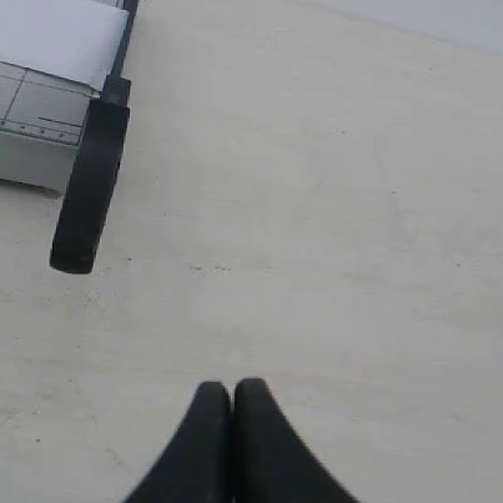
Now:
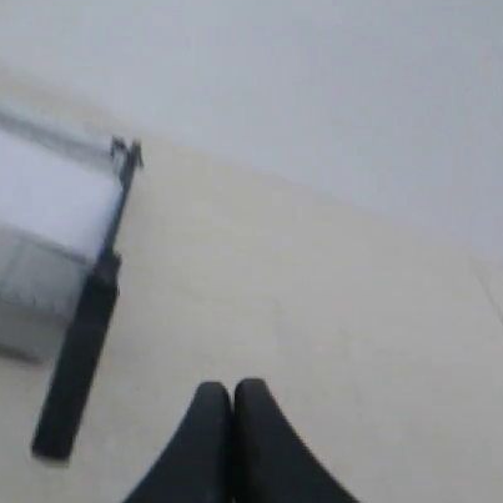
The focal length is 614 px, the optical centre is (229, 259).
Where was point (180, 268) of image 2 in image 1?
[197, 97]
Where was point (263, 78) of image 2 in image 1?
out of view
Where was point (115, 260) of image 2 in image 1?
[124, 84]
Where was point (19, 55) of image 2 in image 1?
out of view
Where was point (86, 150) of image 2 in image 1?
out of view
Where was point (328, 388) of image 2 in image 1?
[363, 206]
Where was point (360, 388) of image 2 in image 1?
[397, 204]
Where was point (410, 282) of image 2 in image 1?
[451, 94]
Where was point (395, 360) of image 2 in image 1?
[434, 173]
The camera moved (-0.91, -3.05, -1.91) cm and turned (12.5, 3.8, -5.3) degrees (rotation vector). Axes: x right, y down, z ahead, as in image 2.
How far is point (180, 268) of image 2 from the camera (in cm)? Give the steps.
Match in image 1: (197, 97)
Lens distortion: small
Without the rotation = (197, 97) rotated by (-12.5, -3.8, 5.3) degrees = (166, 230)
Shift in y = 230 − 268 = -38 px
Pixels from centre = 230 − 259 = -29 px
Depth = (focal length × move down − pixels from centre × move ahead) / shift = (614 × (-3.05) − (-29) × (-1.91)) / (-38) = (-1872.7 − 55.39) / (-38) = -1928.09 / (-38) = 50.7 cm
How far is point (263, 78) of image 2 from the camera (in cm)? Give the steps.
Match in image 1: out of view, so can't triangulate
Depth by eye ≈ 63.7 cm
